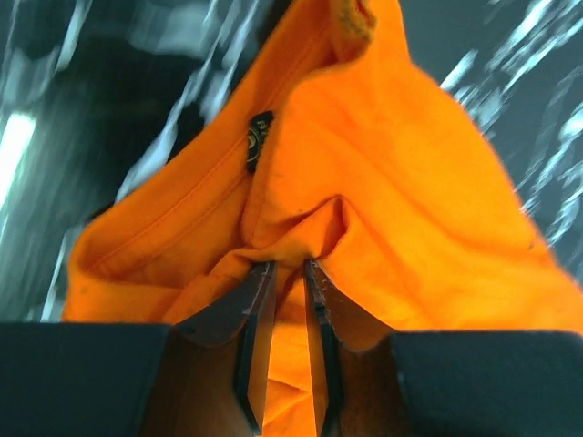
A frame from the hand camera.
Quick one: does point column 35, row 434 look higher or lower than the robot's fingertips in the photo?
Lower.
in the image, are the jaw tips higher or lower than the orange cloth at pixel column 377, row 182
Lower.
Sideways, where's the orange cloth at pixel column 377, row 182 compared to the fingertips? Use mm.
39 millimetres to the right.
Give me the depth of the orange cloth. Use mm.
157 millimetres.
